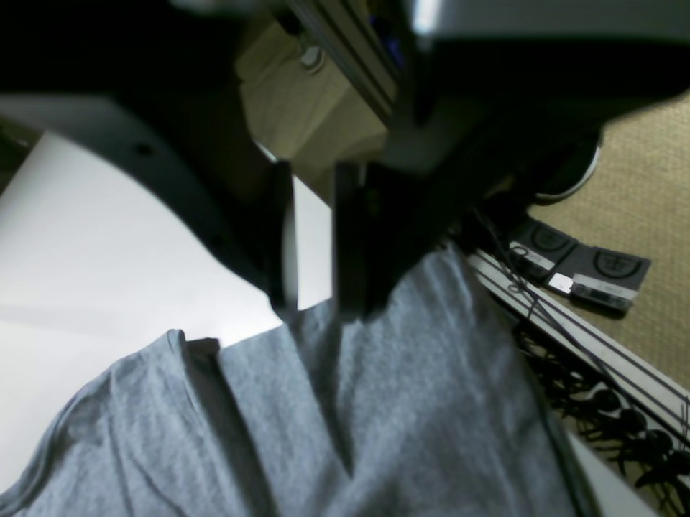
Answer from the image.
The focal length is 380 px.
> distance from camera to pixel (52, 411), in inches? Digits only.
13.8
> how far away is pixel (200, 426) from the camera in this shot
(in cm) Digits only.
23.8
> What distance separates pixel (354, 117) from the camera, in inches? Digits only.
58.3
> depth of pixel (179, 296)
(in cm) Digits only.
30.8
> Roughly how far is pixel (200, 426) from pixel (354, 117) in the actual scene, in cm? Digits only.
140.9
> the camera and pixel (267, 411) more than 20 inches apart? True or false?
false
